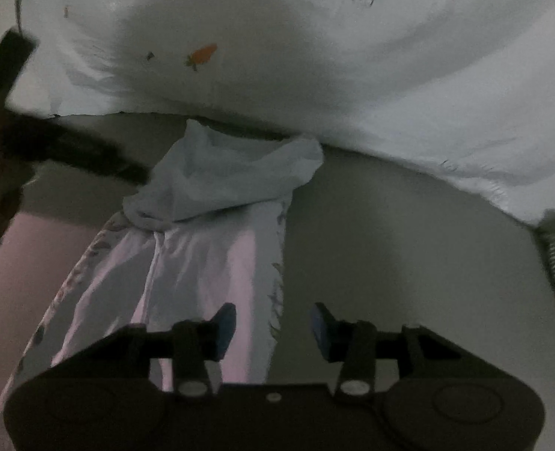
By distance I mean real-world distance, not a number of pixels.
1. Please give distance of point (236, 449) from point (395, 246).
31.5 cm
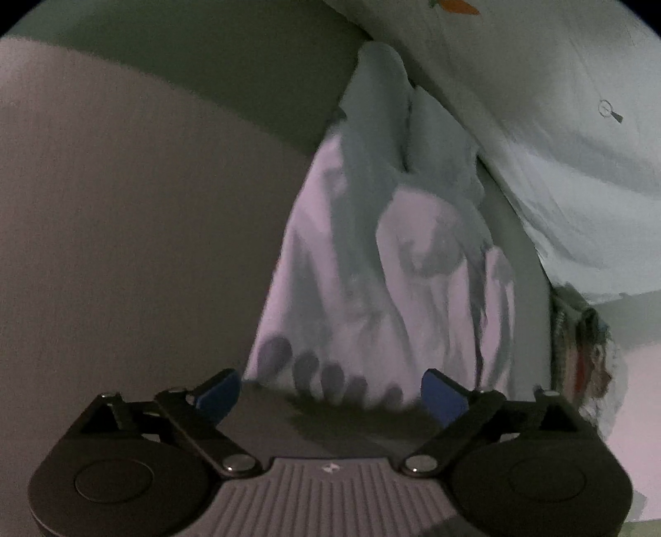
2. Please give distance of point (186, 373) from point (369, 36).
54.6 cm
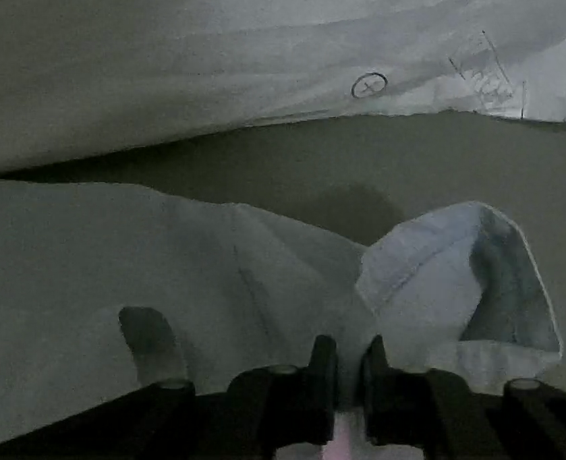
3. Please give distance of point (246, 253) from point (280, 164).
10.7 cm
